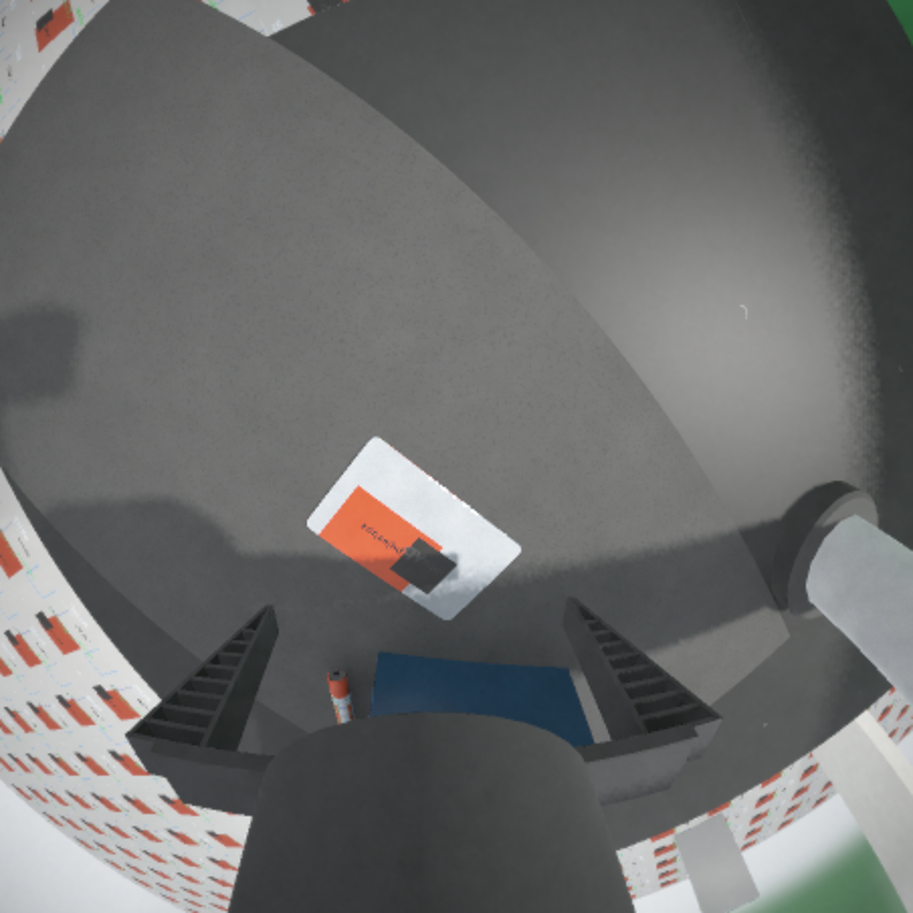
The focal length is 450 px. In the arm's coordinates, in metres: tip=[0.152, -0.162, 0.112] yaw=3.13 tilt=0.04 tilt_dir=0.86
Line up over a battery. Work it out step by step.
Battery: at (340, 695)
Going straight down, the gripper lands at: (421, 556)
Offset right in the image ~ -0.047 m
Offset up in the image ~ -0.084 m
Image right, in the arm's axes = (cos(yaw), sin(yaw)) = (cos(3.13), sin(3.13)) = (-1.000, 0.012)
Image up, in the arm's axes = (-sin(yaw), cos(yaw)) = (-0.012, -1.000)
Move = offset right * image right + offset up * image up = -0.047 * (-1.000, 0.012) + (-0.084) * (-0.012, -1.000) = (0.048, 0.083) m
New position = tip + move = (0.152, -0.162) + (0.048, 0.083) = (0.200, -0.079) m
Distance to move = sqrt(0.048**2 + 0.083**2) = 0.096 m
Already lined up (within 0.02 m)? 0.096 >= 0.02, so no
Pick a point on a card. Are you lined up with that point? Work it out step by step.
Card: at (411, 532)
Going straight down, the gripper lands at: (421, 556)
Offset right in the image ~ -0.004 m
Offset up in the image ~ 0.013 m
Image right, in the arm's axes = (cos(yaw), sin(yaw)) = (cos(3.13), sin(3.13)) = (-1.000, 0.012)
Image up, in the arm's axes = (-sin(yaw), cos(yaw)) = (-0.012, -1.000)
Move = offset right * image right + offset up * image up = -0.004 * (-1.000, 0.012) + 0.013 * (-0.012, -1.000) = (0.004, -0.013) m
New position = tip + move = (0.152, -0.162) + (0.004, -0.013) = (0.156, -0.175) m
Distance to move = sqrt(0.004**2 + (-0.013)**2) = 0.014 m
Lined up (within 0.02 m)? 0.014 < 0.02, so yes
